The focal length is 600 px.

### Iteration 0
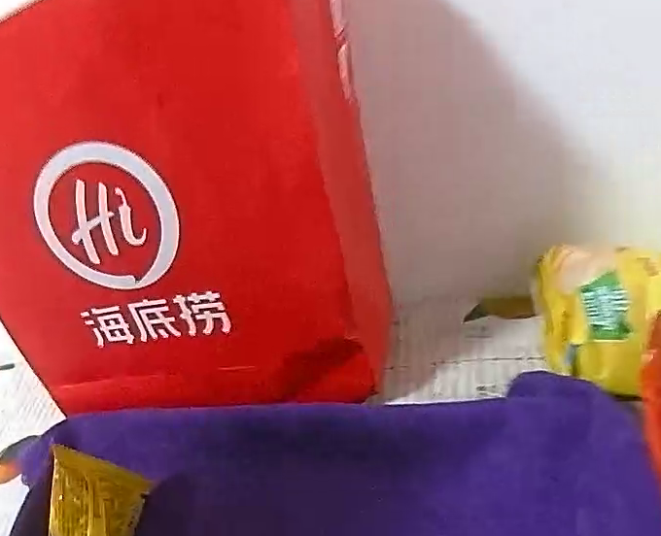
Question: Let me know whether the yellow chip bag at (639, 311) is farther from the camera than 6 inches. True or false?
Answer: True

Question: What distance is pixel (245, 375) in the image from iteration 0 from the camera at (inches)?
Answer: 12.9 inches

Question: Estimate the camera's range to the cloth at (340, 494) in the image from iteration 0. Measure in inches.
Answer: 11.3 inches


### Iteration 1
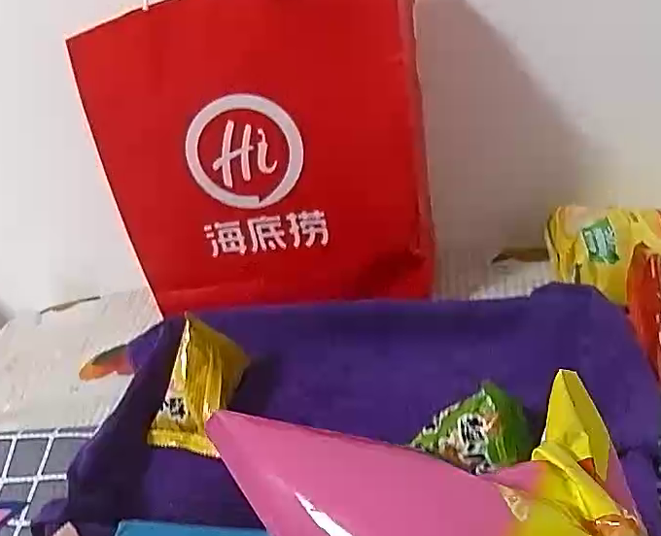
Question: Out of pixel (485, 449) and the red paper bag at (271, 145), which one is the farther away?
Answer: The red paper bag at (271, 145)

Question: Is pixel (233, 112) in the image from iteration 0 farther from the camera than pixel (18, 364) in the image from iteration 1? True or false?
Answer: False


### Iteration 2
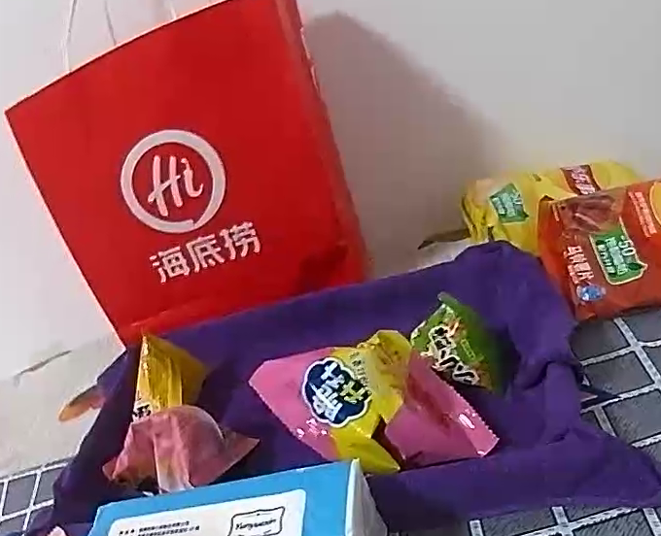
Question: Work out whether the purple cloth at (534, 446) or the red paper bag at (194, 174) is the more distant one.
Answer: The red paper bag

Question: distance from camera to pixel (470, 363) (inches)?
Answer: 13.6 inches

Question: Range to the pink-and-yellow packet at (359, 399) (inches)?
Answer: 11.9 inches


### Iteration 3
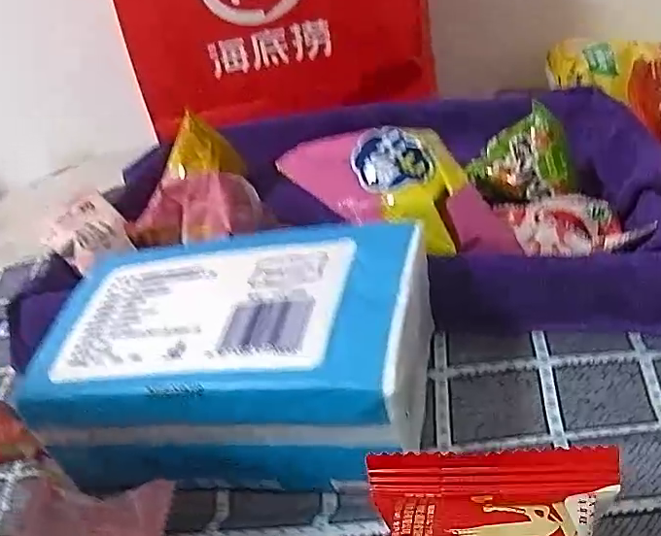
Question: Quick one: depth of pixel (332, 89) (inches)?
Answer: 17.4 inches

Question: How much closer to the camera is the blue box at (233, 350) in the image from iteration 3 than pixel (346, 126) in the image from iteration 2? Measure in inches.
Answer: 14.5 inches

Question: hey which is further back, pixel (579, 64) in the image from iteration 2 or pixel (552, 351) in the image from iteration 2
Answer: Pixel (579, 64) in the image from iteration 2

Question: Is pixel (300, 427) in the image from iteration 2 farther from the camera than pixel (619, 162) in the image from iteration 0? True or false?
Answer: False

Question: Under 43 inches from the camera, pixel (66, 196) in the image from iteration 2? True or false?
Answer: True

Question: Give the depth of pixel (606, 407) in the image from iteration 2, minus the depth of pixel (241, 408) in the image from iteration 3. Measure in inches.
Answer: 4.9 inches

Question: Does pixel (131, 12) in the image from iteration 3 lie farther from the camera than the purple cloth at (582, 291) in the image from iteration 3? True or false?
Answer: True

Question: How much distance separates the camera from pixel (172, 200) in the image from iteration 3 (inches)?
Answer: 12.5 inches

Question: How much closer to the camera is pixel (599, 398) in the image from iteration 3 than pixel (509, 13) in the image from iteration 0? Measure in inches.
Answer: 4.7 inches

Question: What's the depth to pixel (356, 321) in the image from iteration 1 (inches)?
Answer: 16.6 inches

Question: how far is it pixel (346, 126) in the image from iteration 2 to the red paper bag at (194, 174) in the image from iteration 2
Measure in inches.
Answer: 6.8 inches

